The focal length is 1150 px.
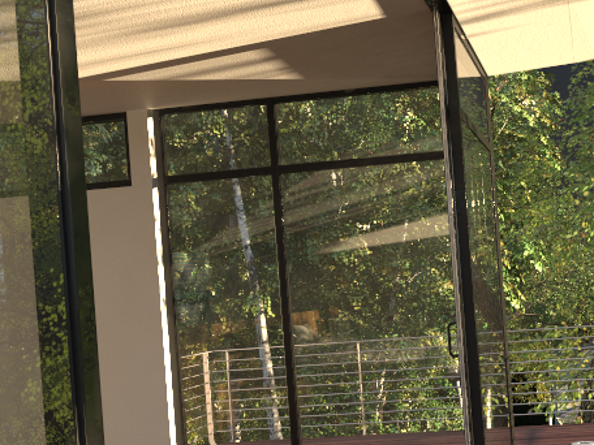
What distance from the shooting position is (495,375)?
20.7ft

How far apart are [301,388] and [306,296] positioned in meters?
0.60

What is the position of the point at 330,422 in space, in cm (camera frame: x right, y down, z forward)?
(22, 130, 745)

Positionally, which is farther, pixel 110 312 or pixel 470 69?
pixel 110 312

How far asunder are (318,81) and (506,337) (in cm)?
198

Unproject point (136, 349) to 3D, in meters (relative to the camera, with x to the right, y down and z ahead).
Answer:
(-1.05, 0.84, 7.69)

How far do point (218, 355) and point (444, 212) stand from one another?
178 cm

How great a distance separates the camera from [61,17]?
1365mm

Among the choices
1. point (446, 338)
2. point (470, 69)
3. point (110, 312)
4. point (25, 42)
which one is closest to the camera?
point (25, 42)

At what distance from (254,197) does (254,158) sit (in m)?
0.26

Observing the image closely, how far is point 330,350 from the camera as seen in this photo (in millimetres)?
7470

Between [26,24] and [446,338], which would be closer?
[26,24]

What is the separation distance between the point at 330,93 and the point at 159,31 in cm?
271

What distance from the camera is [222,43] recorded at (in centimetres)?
533

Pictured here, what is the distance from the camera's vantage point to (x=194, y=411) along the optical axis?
768 centimetres

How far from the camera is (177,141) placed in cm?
779

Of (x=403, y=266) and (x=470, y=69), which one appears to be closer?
(x=470, y=69)

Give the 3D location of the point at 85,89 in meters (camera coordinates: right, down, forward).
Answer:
(-1.05, -0.66, 5.91)

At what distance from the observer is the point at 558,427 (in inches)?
343

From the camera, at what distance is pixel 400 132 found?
742 cm

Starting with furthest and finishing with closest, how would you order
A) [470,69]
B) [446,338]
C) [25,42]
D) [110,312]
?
[110,312] → [446,338] → [470,69] → [25,42]

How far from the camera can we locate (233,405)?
300 inches

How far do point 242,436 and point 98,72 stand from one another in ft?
10.2
